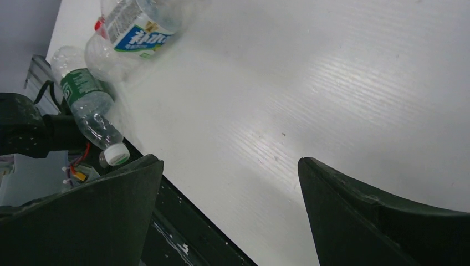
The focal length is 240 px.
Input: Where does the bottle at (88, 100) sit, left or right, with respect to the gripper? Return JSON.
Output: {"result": "left"}
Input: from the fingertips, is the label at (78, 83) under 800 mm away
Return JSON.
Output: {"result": true}
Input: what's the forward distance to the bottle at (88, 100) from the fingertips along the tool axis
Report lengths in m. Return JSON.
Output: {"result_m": 0.187}
